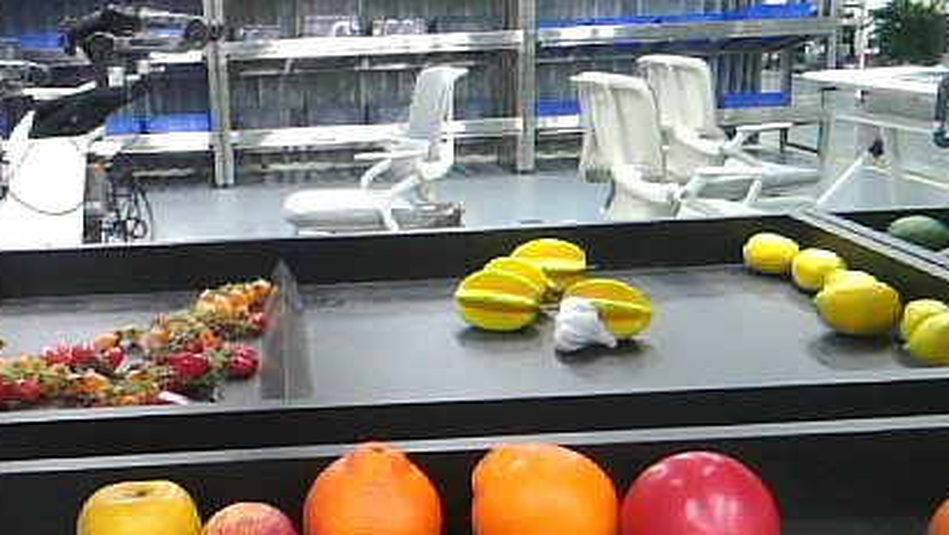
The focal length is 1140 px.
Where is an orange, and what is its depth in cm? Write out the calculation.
Location: (542, 496)
Endpoints: (473, 515), (616, 515)
Span in pixels = 616 − 473 = 143 px
True span ≈ 9.0 cm
Distance from the camera = focal length × true span / span in pixels = 1140 × 9.0 / 143 = 71.7 cm
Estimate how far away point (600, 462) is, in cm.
81.2
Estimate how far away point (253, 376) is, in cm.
122.0
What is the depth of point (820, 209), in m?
1.61
